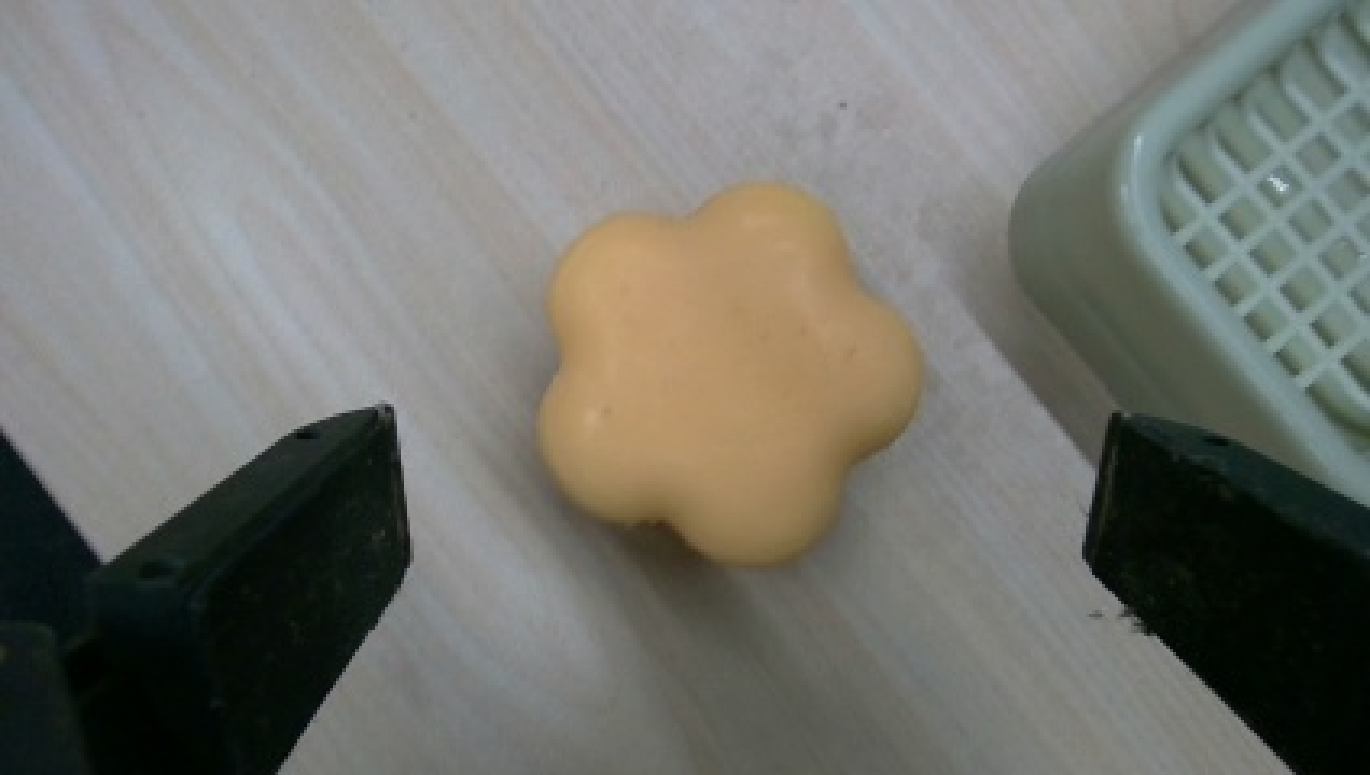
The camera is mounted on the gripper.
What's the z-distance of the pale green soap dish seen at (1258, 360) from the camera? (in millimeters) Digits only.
113

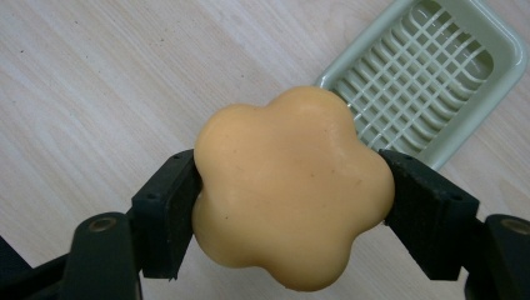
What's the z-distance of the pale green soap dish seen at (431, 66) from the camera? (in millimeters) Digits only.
176

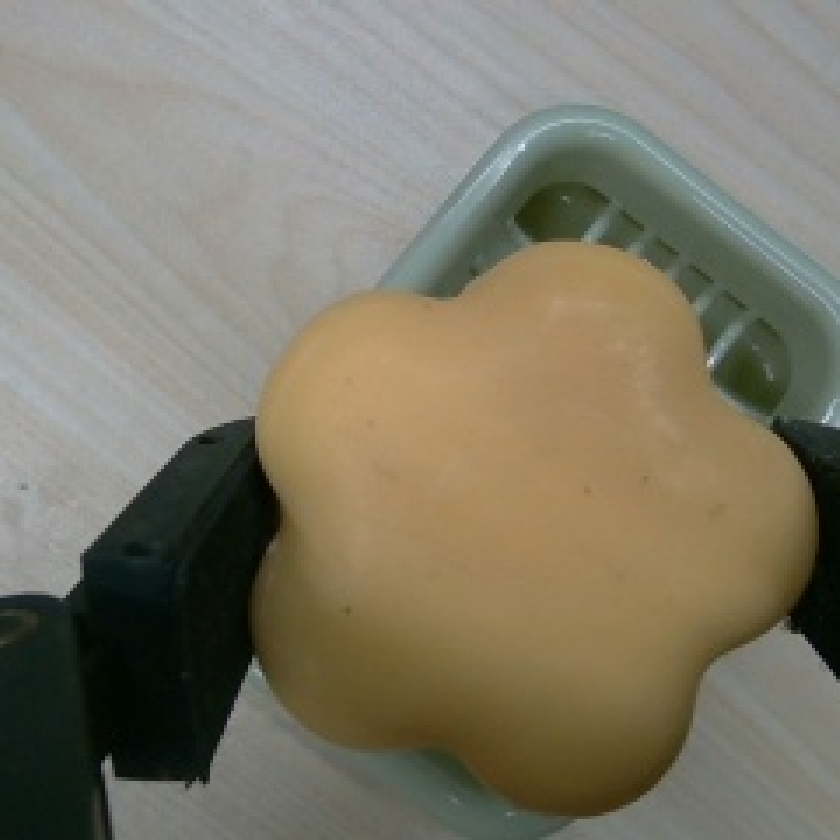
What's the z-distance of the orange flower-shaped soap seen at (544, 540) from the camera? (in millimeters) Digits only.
74

